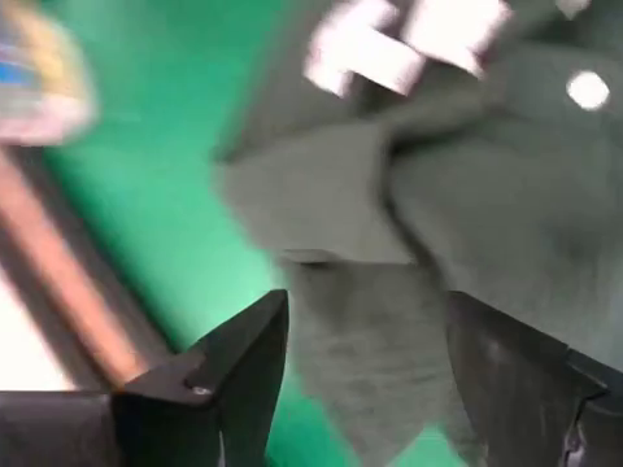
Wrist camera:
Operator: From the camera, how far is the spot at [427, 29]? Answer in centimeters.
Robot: The depth is 20.1 cm.
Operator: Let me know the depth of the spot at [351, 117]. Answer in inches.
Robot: 8.5 in, roughly.
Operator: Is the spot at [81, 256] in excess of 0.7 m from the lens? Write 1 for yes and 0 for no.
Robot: 0
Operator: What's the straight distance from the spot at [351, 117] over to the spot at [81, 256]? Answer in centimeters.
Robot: Looks like 20.6 cm.
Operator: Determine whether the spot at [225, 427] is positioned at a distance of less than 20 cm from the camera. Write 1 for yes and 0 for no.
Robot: 1
